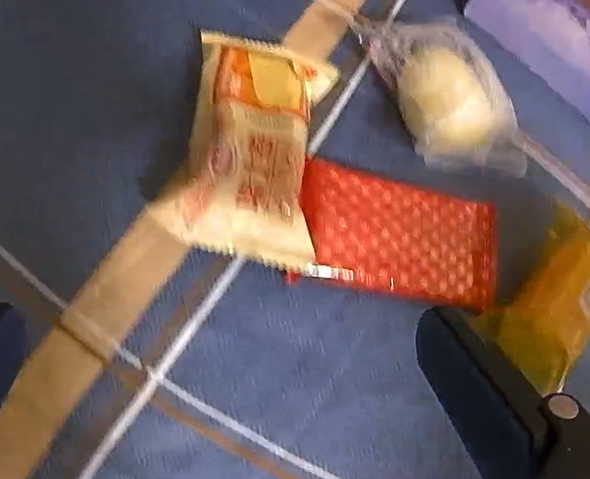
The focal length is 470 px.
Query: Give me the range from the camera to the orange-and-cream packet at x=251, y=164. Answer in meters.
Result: 0.176 m
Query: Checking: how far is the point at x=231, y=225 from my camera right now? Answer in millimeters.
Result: 177 mm
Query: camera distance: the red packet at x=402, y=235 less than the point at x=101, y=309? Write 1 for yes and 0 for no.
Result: 0
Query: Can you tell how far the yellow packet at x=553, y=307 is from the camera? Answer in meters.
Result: 0.197 m
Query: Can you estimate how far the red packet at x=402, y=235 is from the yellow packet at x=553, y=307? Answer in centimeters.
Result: 8.5 cm
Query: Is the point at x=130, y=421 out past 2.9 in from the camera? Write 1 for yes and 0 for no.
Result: 1
